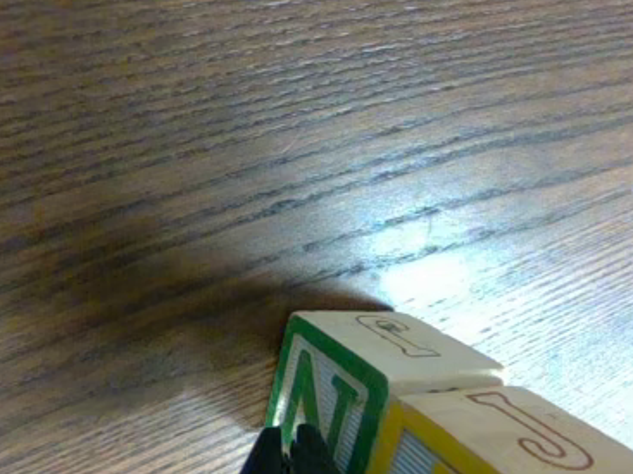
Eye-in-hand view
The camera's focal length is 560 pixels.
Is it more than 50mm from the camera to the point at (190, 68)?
Yes
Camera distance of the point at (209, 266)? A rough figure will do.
It's roughly 10cm from the lens.
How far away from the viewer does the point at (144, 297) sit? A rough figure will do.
Somewhere near 10cm.
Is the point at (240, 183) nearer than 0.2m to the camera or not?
Yes
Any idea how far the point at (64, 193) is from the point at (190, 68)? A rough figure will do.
I get 3cm.
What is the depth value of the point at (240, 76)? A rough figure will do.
It's roughly 10cm from the lens.
